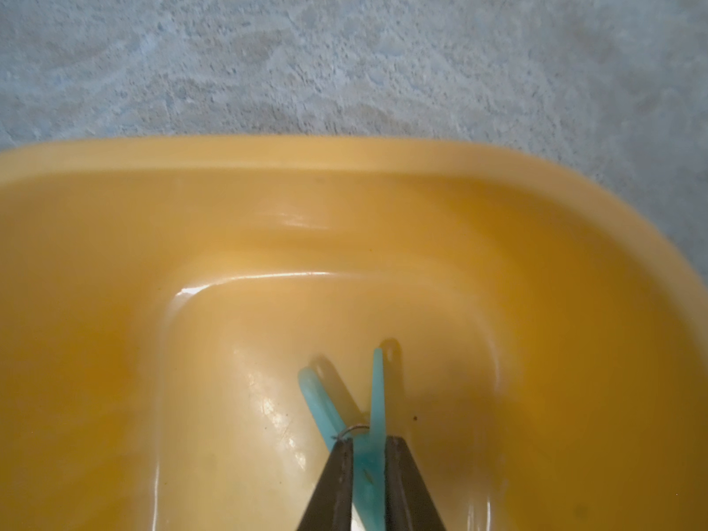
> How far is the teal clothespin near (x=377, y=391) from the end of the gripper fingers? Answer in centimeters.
The distance separating the teal clothespin near (x=377, y=391) from the fingertips is 2 cm.
